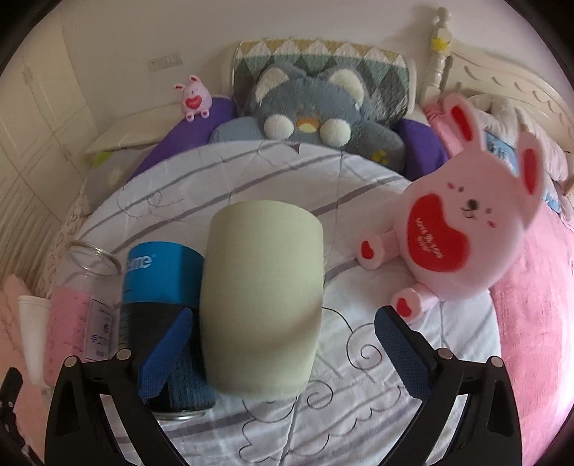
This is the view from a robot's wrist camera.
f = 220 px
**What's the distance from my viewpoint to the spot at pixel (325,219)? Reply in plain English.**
Maybe 20.0cm.

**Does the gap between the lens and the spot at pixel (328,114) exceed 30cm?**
Yep.

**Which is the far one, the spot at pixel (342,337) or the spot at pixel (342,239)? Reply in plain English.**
The spot at pixel (342,239) sits farther back.

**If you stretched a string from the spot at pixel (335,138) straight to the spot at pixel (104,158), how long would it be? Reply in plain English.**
Approximately 111.5cm.

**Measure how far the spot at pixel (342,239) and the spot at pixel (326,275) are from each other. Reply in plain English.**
They're about 3.7cm apart.

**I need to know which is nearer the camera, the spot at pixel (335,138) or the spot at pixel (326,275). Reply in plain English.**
It looks like the spot at pixel (326,275) is nearer.

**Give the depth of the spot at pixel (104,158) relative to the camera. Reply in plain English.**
The depth is 80.5cm.

